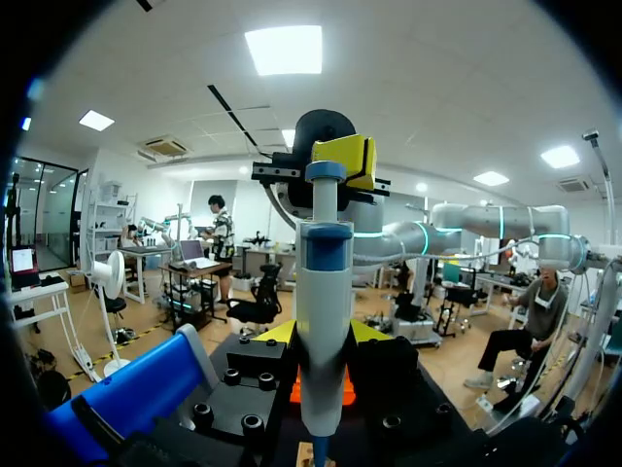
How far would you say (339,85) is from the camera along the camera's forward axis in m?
1.58

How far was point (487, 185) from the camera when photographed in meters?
3.54

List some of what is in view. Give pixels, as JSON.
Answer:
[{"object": "pipette", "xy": [323, 322]}]

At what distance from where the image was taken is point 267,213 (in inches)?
205.04

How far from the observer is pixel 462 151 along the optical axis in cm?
239.6

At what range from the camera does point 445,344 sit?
77.08 inches

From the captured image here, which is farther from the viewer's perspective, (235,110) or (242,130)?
(242,130)

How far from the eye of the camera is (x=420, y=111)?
1774 millimetres

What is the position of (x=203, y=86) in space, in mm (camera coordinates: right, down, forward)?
(-1225, -1642, 1409)

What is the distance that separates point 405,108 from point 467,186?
3.11 m

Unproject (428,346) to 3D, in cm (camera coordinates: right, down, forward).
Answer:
(124.6, 120.2, 195.5)

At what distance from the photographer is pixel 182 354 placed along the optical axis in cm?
17.6

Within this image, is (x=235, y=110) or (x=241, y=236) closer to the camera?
(x=235, y=110)

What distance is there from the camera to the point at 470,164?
108.13 inches

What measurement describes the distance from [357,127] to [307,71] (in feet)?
4.17

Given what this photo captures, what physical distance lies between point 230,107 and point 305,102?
923 millimetres

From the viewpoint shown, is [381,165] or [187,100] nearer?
[187,100]

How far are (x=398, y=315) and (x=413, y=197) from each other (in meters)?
4.19
